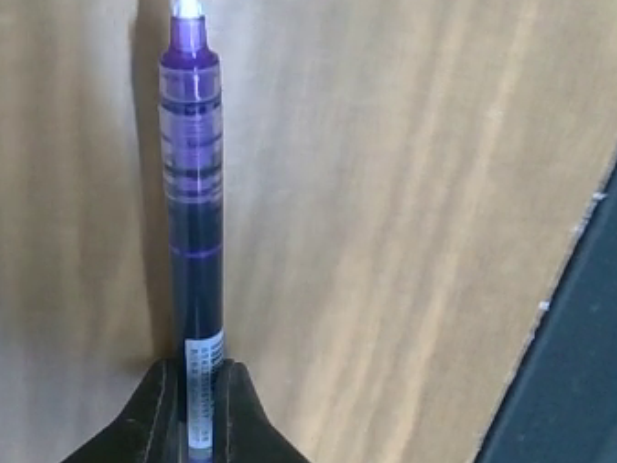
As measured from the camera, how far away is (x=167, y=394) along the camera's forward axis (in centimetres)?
11.9

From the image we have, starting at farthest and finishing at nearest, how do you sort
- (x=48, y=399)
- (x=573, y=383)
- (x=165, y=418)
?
(x=573, y=383) > (x=48, y=399) > (x=165, y=418)

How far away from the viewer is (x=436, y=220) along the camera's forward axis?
0.16 meters

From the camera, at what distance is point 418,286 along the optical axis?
0.534 ft

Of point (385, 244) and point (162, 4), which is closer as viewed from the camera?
point (162, 4)

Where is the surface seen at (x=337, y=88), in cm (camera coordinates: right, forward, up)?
(0.5, 13.4, 2.6)

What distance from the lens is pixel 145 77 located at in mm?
120

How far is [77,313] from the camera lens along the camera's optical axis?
134mm

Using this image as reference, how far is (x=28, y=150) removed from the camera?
117 mm

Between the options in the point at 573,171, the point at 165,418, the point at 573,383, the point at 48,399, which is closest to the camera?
the point at 165,418

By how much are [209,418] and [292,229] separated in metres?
0.05

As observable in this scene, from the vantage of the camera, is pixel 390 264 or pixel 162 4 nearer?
pixel 162 4

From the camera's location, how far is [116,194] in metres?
0.13

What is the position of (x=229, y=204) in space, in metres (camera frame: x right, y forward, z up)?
(-0.015, 0.136, 0.005)

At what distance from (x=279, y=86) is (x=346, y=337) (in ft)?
0.20

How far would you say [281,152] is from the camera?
135 millimetres

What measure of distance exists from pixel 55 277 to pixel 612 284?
13.5 centimetres

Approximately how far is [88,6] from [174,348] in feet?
0.21

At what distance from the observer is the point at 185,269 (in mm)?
122

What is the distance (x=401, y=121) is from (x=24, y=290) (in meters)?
0.08

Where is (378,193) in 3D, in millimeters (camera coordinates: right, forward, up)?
(14, 148, 8)

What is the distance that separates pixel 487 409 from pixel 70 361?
11.0cm

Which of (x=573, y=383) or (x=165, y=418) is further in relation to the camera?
(x=573, y=383)
